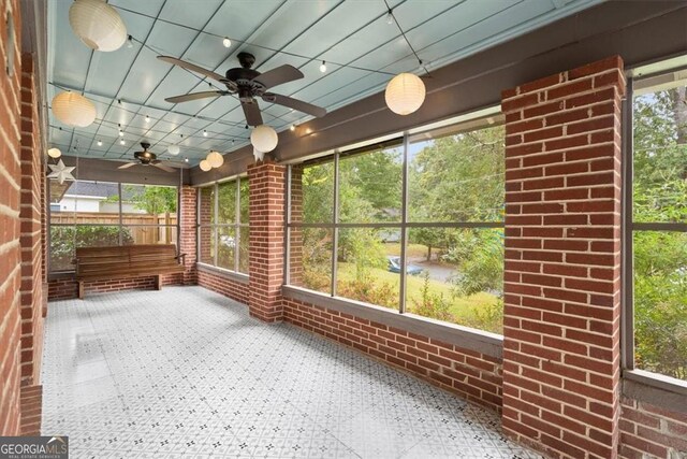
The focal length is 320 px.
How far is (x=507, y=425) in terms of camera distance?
2.21 metres

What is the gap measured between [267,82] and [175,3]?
694 millimetres

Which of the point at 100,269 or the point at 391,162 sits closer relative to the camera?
the point at 391,162

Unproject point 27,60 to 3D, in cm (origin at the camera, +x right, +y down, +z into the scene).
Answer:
(-183, -98, 187)

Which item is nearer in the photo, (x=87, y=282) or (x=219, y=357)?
(x=219, y=357)

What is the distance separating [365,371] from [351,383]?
281 mm

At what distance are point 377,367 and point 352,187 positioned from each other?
2.24 meters

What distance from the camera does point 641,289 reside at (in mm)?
2107

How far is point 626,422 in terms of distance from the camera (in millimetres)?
1961

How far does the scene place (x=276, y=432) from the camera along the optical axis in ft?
7.31

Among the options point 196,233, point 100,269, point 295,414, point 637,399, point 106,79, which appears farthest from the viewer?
point 196,233

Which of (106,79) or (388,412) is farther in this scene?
(106,79)

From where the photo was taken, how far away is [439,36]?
2.32 m

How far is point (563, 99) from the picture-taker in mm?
2010

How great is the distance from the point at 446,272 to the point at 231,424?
100 inches

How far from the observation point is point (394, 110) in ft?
7.13

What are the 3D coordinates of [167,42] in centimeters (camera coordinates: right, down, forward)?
(-133, -142, 245)

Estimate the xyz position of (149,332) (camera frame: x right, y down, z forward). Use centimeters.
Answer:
(-251, 133, 417)

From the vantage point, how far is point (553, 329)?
2029 millimetres

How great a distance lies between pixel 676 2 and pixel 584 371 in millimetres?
2083

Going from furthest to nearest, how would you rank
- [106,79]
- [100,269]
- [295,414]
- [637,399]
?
[100,269] > [106,79] > [295,414] > [637,399]

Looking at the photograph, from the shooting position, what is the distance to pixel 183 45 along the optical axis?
2.50 m

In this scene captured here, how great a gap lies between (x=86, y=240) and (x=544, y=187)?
26.1 ft
